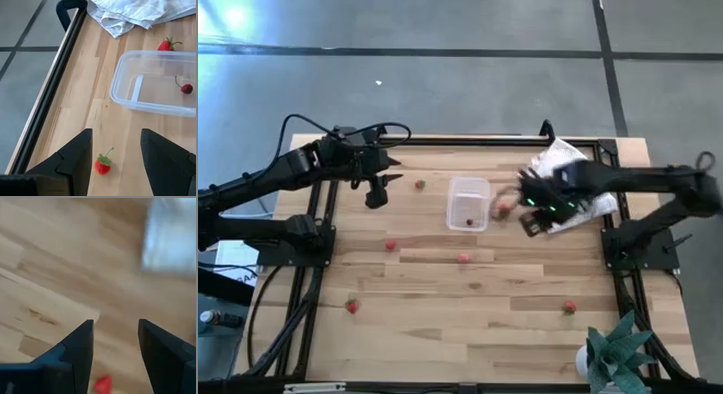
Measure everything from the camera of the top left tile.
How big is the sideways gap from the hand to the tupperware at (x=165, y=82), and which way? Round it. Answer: right 5 inches
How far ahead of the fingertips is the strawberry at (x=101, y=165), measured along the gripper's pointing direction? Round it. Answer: 7 inches
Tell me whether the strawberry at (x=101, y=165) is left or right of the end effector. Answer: left
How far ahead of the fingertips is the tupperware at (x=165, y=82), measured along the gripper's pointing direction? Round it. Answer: 11 inches
